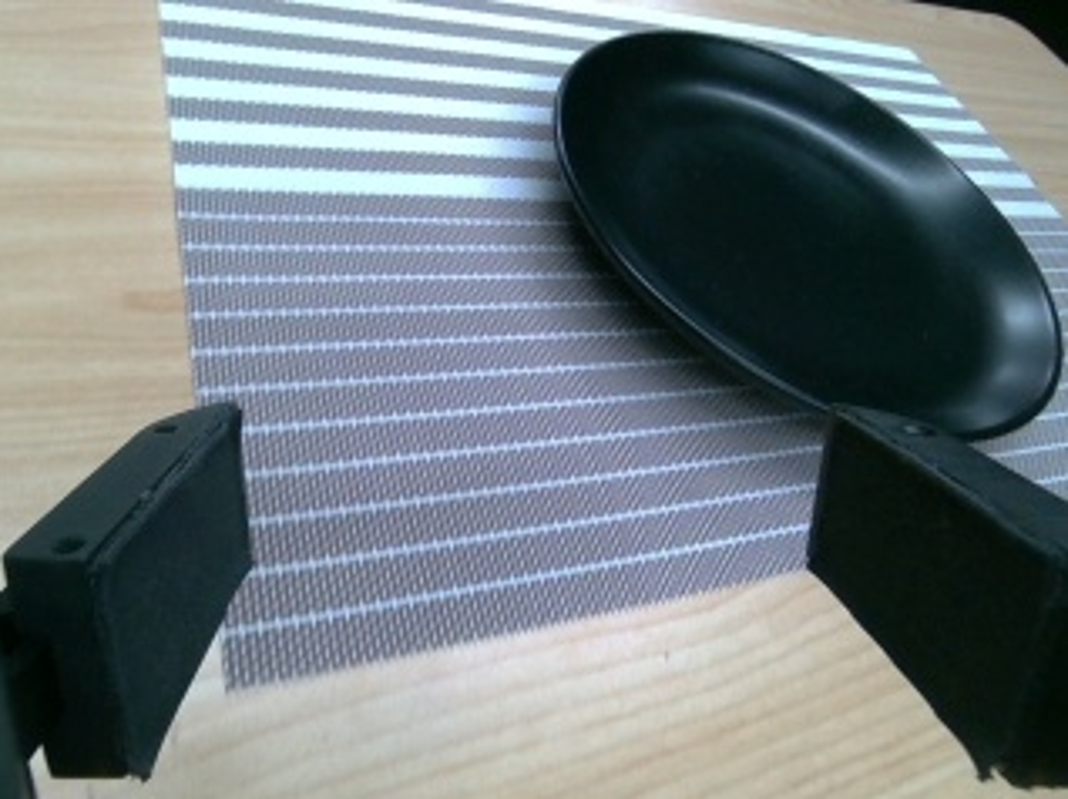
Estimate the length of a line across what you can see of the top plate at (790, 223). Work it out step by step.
Physical size ≈ 20.6 cm
Edges: (565, 77), (1049, 399)
Size in pixels = √((1049 - 565)² + (399 - 77)²) = 581 px
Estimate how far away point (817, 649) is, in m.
0.203
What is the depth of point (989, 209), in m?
0.312
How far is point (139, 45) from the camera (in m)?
0.255
